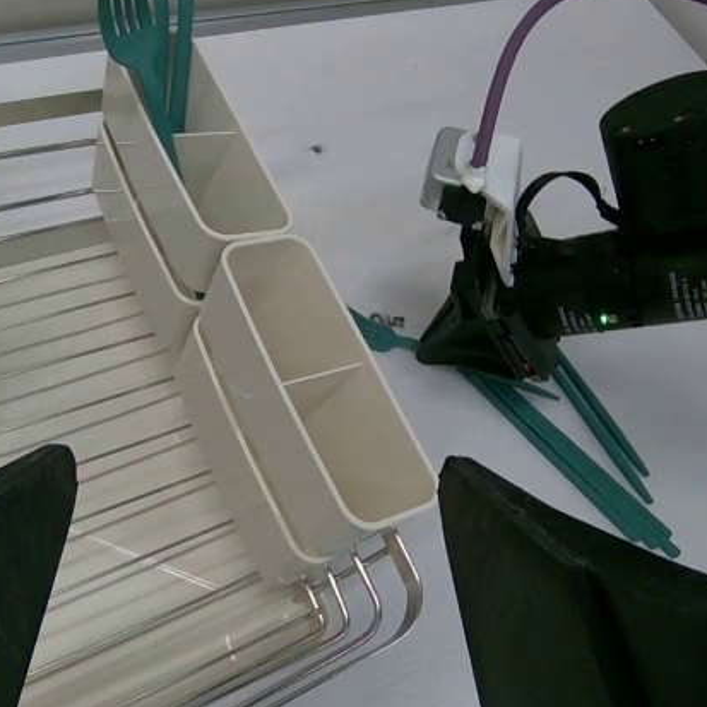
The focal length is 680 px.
- How far is the fork at pixel (134,29) beyond where the jaws currently end, along the gripper axis?
- 7.9 inches
- Which side of the fingers is the rack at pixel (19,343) on, and how far over?
- 6.1 inches to the left
- What's the depth of the rack in this frame?
- 16.1 inches
- Need to know: does aligning with the fork at pixel (134,29) require a leftward move of the jaws?
- Yes
